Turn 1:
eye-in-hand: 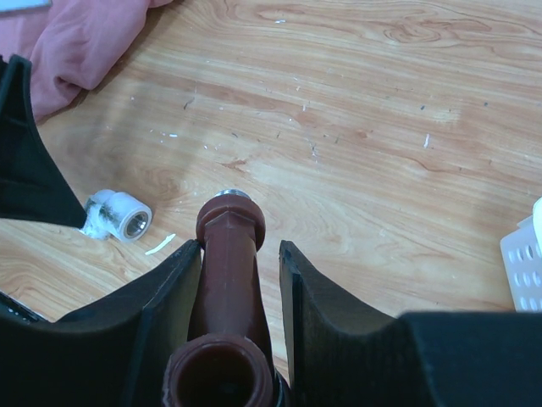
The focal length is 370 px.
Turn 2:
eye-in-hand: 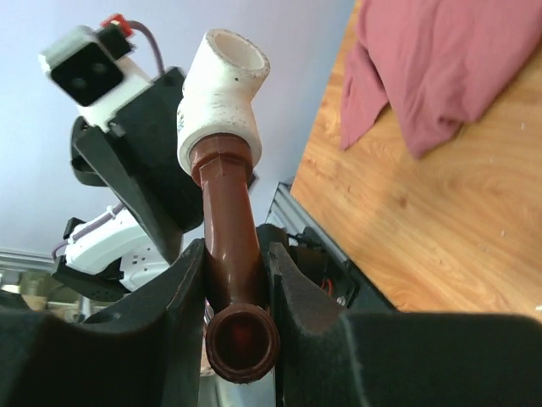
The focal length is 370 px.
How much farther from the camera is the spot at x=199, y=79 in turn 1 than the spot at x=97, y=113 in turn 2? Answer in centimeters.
9.1cm.
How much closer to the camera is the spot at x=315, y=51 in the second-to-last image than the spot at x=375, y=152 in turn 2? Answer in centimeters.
21.8cm.
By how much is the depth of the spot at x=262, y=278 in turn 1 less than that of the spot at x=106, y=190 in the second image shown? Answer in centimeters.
46.7cm.
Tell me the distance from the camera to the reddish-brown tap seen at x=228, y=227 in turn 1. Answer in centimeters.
13.1cm.
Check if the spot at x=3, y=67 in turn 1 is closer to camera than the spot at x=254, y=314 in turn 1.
Nope.
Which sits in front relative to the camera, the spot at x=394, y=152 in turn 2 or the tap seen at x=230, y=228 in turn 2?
The tap seen at x=230, y=228 in turn 2.
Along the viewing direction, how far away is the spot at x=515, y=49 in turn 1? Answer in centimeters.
29.3cm.
